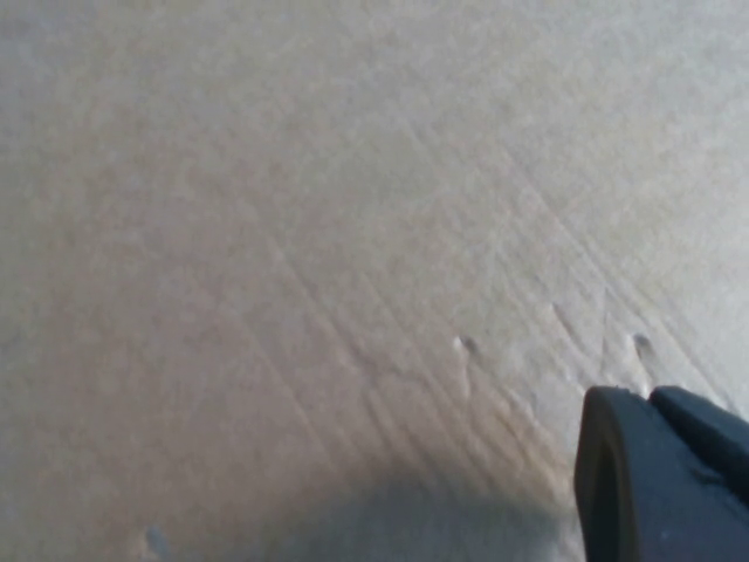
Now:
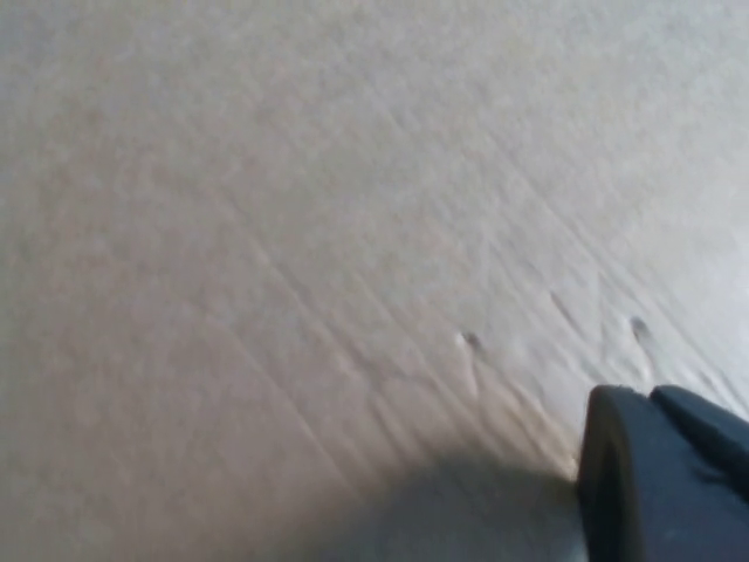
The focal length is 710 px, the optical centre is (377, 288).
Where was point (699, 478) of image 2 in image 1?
on the gripper
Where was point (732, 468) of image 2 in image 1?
on the gripper
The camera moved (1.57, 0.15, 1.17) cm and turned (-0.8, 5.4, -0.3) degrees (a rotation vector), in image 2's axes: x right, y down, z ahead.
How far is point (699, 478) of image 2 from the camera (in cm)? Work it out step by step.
Match in image 1: it moves with the camera, so can't triangulate
Depth ≈ 8.8 cm
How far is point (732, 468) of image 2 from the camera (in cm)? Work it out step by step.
Match in image 1: it moves with the camera, so can't triangulate
Depth ≈ 9.0 cm
